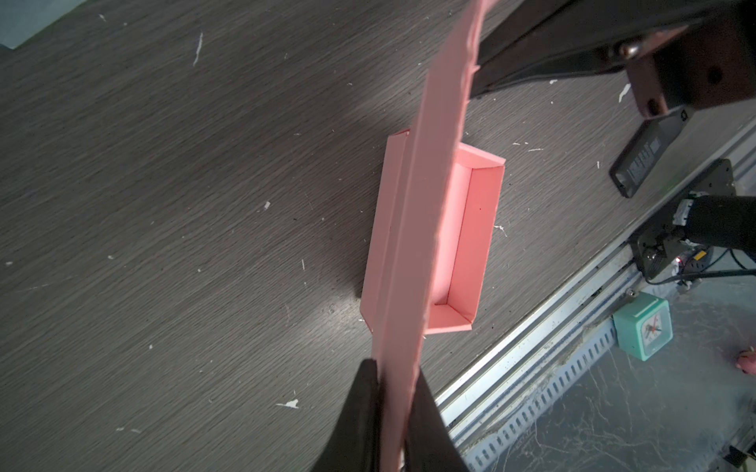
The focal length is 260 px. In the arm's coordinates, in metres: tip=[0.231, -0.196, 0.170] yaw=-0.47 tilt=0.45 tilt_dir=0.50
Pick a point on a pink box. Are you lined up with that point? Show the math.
Pink box: at (476, 174)
Spot straight below the gripper: (385, 378)
Error right in the image ~ 0.133 m
Error up in the image ~ 0.081 m
Image right, in the arm's axes = (cos(yaw), sin(yaw)) = (cos(-0.47), sin(-0.47)) = (0.892, -0.453)
Image up, in the arm's axes = (-sin(yaw), cos(yaw)) = (0.453, 0.892)
Move = error right * image right + error up * image up = 0.133 * (0.892, -0.453) + 0.081 * (0.453, 0.892) = (0.155, 0.012) m
Target = tip + move = (0.231, -0.196) + (0.155, 0.012) = (0.386, -0.184) m
Distance to move = sqrt(0.155**2 + 0.012**2) = 0.155 m
Lined up (within 0.02 m)? 0.155 >= 0.02, so no
